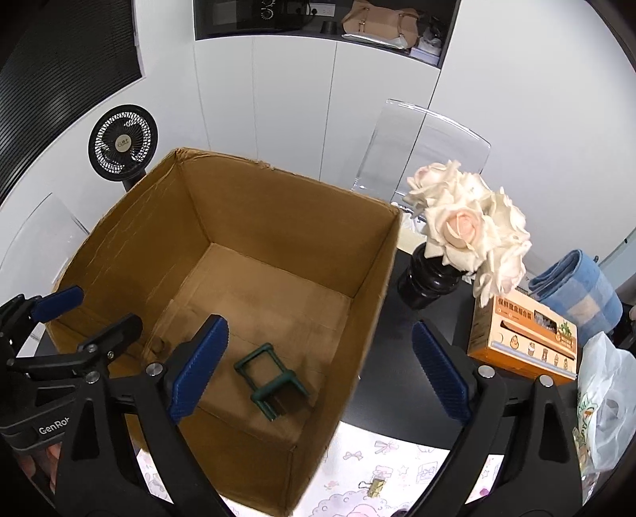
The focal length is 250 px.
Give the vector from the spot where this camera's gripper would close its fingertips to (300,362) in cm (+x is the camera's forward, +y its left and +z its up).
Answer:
(20.1, 2.7, -12.3)

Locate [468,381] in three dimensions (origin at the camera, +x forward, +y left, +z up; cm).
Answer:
(6.7, -5.4, -4.6)

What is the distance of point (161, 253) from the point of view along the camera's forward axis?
12.28 inches

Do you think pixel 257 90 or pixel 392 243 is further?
pixel 257 90

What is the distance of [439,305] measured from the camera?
0.41 meters

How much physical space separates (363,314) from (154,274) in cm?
30.4

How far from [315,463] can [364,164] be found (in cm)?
93.9

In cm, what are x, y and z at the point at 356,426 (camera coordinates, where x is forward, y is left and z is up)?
(29.2, -5.6, -25.6)

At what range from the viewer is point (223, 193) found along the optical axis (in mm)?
299

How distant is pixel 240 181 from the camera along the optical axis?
0.884 feet

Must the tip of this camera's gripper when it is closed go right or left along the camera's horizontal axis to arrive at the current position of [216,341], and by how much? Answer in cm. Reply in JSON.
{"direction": "left", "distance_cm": 4.7}

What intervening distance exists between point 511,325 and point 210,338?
0.46 m

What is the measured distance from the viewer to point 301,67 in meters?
0.86

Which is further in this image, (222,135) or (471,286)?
(222,135)

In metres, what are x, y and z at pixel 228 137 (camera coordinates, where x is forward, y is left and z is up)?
(1.353, 0.567, 0.721)

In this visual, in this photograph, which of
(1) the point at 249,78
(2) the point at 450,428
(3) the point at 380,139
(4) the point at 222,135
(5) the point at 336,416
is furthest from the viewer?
(4) the point at 222,135

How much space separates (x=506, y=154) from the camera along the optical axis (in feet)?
2.48

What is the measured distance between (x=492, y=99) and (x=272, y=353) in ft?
3.53

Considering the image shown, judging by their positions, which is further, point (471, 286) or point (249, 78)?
point (249, 78)

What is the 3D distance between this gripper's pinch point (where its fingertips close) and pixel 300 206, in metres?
0.16

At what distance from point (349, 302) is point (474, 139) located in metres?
0.76

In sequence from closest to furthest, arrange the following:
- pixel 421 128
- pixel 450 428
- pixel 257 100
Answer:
pixel 450 428
pixel 421 128
pixel 257 100

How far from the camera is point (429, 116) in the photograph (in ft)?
2.63

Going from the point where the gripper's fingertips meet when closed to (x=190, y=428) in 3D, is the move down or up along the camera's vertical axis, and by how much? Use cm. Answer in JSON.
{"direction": "down", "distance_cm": 14.8}

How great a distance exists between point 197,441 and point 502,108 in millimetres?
1200

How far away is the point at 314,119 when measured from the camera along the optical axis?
1.06m

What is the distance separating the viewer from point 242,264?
40.8 centimetres
